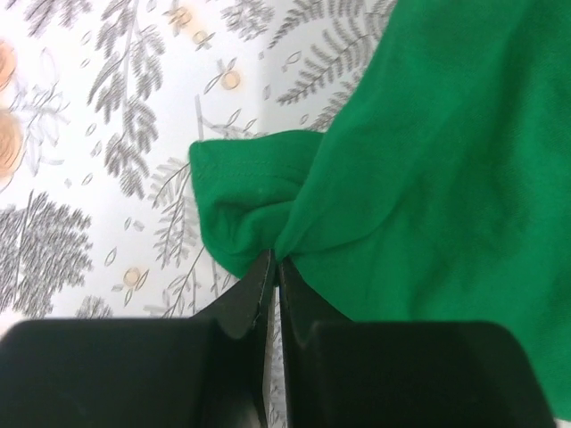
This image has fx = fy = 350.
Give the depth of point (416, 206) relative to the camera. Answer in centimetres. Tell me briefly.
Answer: The camera sees point (416, 206) at a depth of 15.8 centimetres.
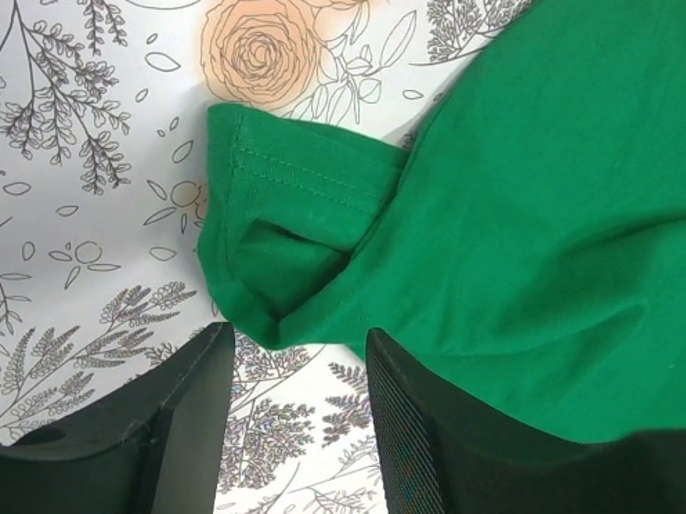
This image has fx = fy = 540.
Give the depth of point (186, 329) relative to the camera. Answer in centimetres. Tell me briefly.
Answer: The camera sees point (186, 329) at a depth of 20.1 centimetres.
